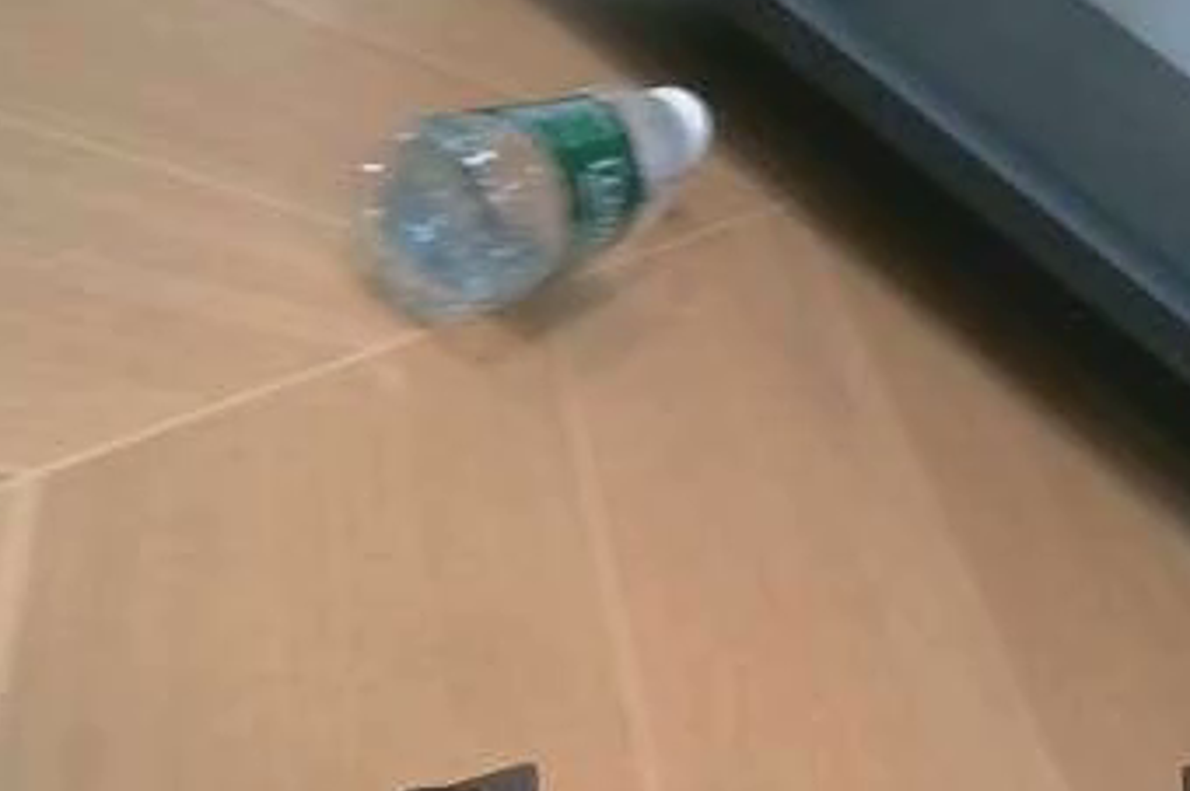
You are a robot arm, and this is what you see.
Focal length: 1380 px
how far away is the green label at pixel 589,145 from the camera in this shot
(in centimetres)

42.9cm

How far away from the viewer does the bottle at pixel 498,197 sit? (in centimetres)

39.3cm

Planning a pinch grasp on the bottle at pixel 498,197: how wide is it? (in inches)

2.1in

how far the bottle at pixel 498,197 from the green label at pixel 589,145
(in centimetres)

4.8cm

